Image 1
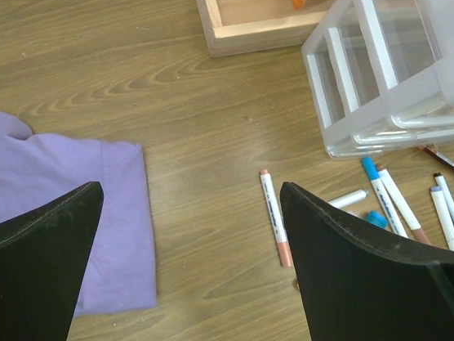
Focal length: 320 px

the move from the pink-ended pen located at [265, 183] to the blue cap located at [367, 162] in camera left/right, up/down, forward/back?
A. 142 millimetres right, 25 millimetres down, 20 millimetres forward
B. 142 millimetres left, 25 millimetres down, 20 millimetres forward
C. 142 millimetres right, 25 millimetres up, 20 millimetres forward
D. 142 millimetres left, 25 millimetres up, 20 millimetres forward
C. 142 millimetres right, 25 millimetres up, 20 millimetres forward
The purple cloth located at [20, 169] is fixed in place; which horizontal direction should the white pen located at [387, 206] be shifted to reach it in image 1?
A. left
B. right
A. left
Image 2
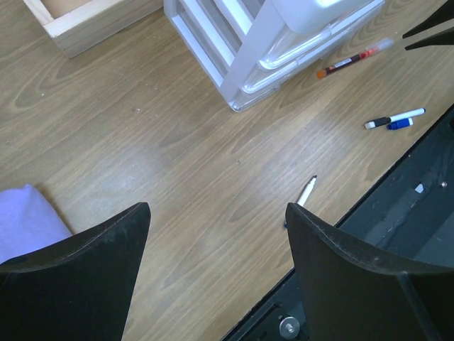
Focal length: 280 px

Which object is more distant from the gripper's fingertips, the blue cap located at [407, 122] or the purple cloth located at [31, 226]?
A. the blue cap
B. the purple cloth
A. the blue cap
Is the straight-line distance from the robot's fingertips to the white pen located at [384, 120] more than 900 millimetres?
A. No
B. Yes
A. No
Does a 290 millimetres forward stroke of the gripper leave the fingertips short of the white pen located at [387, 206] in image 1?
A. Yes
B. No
B. No
